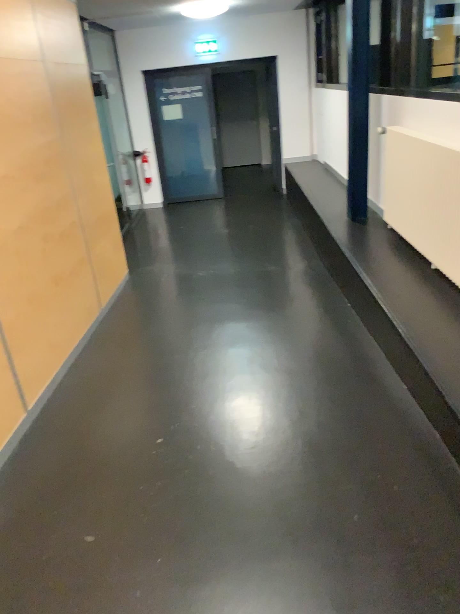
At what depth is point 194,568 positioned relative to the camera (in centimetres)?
172

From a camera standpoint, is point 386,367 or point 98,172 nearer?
point 386,367

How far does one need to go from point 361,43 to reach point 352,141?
2.60ft

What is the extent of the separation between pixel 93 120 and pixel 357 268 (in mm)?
2702

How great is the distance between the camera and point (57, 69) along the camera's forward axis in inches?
148

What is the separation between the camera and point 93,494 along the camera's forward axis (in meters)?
2.15

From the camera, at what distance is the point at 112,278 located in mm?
4840

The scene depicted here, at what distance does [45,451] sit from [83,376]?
0.81 m

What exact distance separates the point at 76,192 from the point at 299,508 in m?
3.01

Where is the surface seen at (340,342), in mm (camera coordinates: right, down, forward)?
(729, 279, 3322)

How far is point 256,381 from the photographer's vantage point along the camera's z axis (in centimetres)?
296

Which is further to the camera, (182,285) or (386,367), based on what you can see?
(182,285)

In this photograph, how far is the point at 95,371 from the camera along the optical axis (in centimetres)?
330

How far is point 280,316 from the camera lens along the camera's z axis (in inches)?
153

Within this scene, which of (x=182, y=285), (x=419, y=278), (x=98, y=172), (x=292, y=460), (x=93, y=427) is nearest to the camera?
(x=292, y=460)

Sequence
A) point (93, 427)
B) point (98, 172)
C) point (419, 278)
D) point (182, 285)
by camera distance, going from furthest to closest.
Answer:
point (182, 285)
point (98, 172)
point (419, 278)
point (93, 427)

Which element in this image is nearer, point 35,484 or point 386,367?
point 35,484

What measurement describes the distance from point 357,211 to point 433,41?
4.85ft

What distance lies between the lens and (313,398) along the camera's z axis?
2.71m

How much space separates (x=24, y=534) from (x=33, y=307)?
4.29 ft

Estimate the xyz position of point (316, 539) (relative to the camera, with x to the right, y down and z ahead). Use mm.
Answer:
(309, 847, 1796)

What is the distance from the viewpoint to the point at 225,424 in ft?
8.40

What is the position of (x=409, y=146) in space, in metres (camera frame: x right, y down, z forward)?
(1.21, -1.03, 3.40)
